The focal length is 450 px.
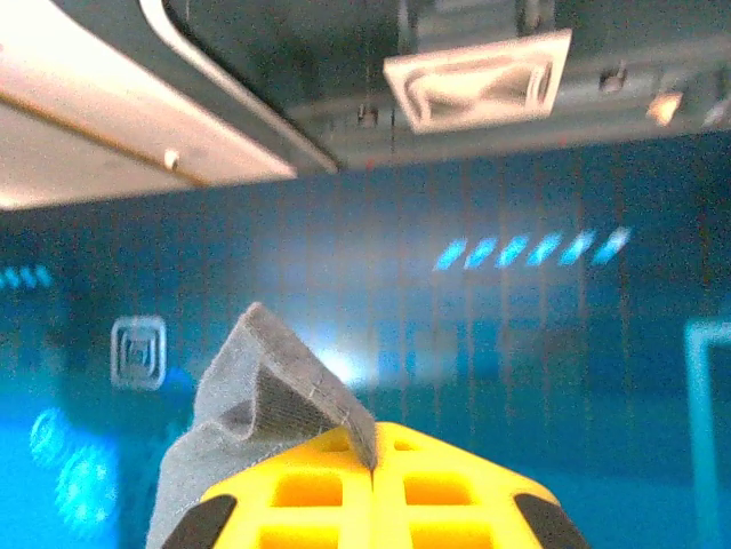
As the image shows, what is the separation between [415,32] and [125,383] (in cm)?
239.1

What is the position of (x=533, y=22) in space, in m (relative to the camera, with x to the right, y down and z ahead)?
(0.847, -1.303, 2.249)

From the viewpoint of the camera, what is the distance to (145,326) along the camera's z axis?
0.607 metres

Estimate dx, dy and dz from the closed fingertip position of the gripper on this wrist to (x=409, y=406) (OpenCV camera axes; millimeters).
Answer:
(45, 107, 403)

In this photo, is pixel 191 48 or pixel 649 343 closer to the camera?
pixel 649 343

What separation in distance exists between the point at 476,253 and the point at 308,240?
19.9 cm

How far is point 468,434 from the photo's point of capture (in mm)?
475

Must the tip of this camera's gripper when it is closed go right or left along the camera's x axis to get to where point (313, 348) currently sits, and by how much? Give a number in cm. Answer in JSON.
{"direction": "left", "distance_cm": 6.5}

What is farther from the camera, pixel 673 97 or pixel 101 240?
pixel 673 97

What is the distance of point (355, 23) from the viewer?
2702 mm

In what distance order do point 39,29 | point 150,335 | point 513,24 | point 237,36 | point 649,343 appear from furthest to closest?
point 237,36 > point 513,24 > point 39,29 > point 150,335 > point 649,343

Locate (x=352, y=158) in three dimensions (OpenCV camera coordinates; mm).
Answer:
(-120, -977, 3626)

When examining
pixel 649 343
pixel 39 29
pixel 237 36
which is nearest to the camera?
pixel 649 343

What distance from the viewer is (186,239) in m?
0.594

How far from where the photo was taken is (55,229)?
26.12 inches

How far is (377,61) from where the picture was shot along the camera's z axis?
3.074m

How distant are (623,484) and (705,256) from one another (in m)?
0.232

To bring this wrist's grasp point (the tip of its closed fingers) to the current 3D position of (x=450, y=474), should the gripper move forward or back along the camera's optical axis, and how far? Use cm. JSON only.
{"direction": "back", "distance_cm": 2.2}

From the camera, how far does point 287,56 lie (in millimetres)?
2970

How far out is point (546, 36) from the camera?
222.5 centimetres

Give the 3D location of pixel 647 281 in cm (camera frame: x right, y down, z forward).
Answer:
(27.4, 0.3, 43.4)

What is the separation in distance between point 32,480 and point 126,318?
28.8 cm

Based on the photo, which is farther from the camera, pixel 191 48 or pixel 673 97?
pixel 673 97

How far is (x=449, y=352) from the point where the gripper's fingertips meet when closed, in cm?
40.6

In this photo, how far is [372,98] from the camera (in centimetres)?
332.5

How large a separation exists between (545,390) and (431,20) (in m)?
2.432

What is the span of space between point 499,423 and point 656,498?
0.505 ft
